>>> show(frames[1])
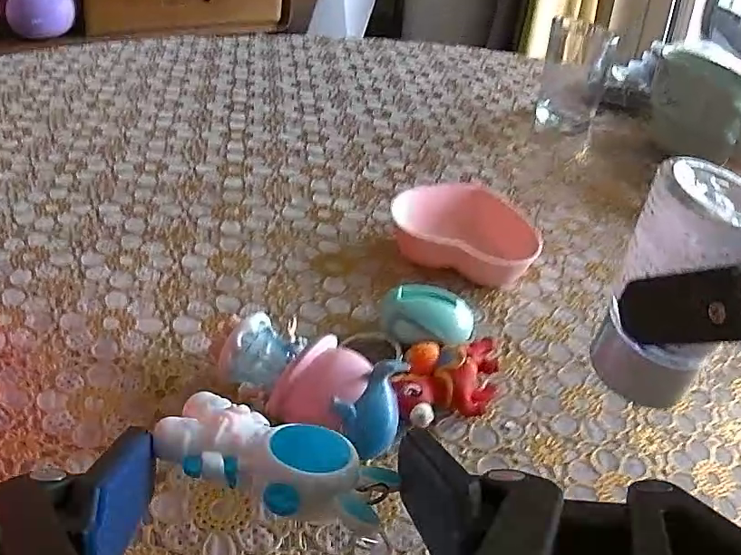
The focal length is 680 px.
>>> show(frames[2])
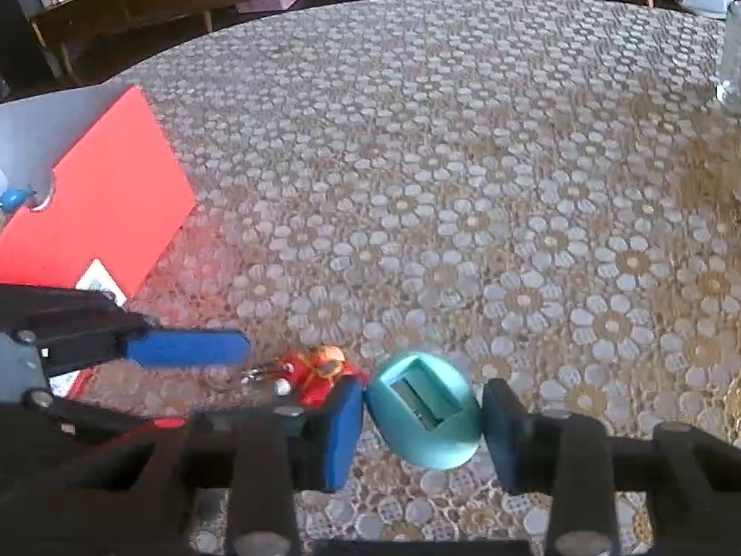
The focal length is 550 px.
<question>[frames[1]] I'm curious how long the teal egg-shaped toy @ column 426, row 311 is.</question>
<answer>40 mm</answer>
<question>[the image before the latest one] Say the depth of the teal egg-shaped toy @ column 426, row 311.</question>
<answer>264 mm</answer>
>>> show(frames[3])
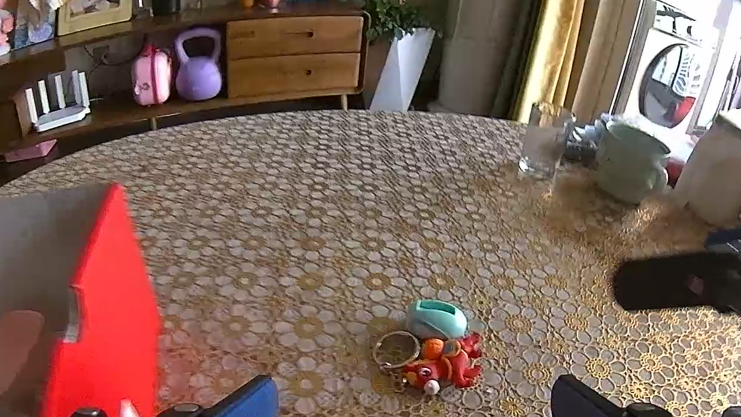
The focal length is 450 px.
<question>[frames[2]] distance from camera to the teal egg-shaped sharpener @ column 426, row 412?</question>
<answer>140 mm</answer>
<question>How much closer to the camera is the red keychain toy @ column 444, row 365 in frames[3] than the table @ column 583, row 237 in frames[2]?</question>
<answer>43 mm</answer>
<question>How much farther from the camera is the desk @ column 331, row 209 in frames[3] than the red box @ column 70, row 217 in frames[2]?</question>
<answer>126 mm</answer>
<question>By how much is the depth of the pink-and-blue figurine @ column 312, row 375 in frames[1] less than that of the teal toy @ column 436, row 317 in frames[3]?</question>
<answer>52 mm</answer>
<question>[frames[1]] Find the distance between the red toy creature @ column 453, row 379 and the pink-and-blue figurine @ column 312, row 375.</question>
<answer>60 mm</answer>
